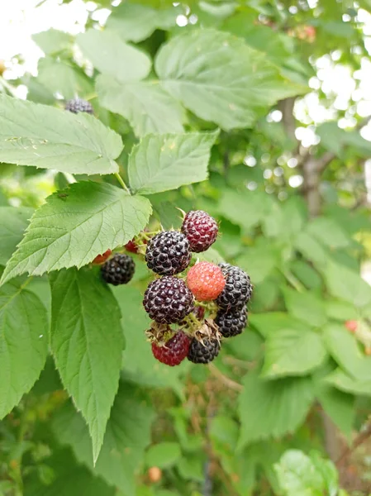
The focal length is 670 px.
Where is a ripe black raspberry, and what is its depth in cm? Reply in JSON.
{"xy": [168, 300], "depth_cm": 17.8}
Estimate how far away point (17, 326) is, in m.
0.202
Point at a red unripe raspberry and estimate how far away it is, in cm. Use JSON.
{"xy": [200, 230], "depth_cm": 18.9}
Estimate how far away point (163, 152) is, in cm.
21.1
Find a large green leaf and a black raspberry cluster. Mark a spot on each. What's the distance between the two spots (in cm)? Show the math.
Large green leaf: at (87, 345), depth ≈ 19.9 cm
Black raspberry cluster: at (192, 294), depth ≈ 18.4 cm
Difference in the image plane ≈ 3.5 cm
Depth difference = 19.9 - 18.4 = 1.5 cm
Straight-line distance = √(difference in the image plane² + depth difference²) = √(3.5² + 1.5²) = 3.8 cm
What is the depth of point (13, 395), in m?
0.192
